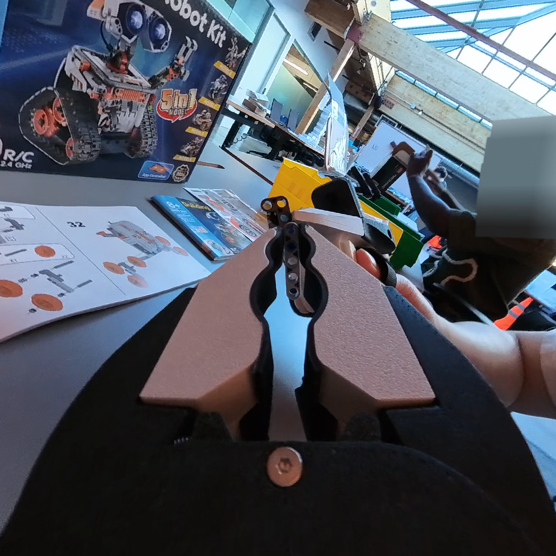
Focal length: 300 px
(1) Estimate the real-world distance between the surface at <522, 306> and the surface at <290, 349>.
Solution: 413.4 centimetres.
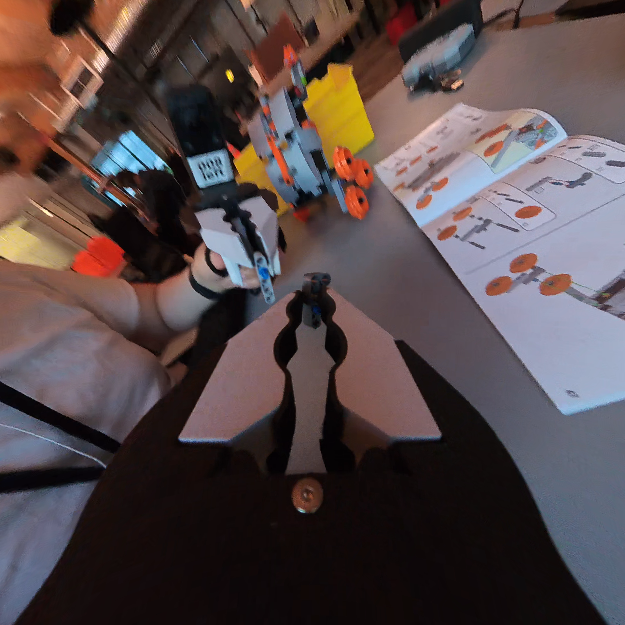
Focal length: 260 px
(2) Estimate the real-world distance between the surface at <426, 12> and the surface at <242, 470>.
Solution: 485.4 centimetres.
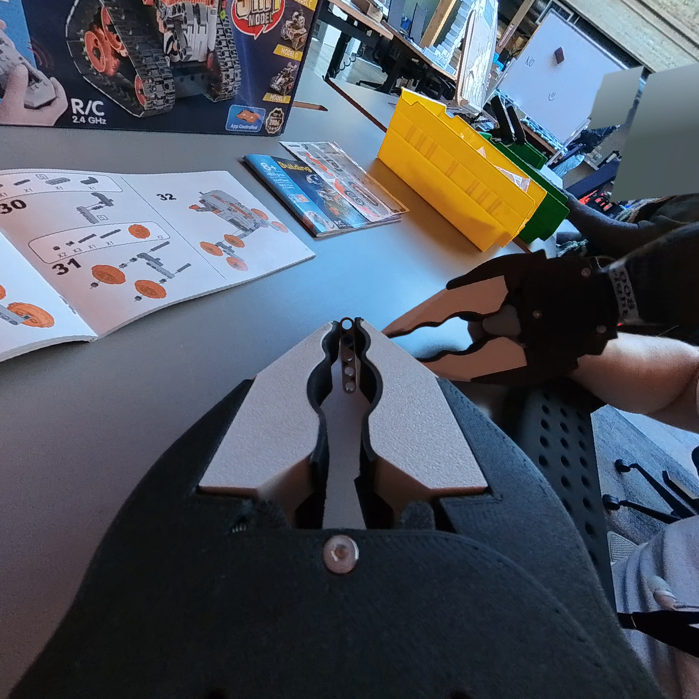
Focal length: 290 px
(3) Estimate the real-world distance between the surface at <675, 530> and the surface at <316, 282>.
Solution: 37.0 centimetres.
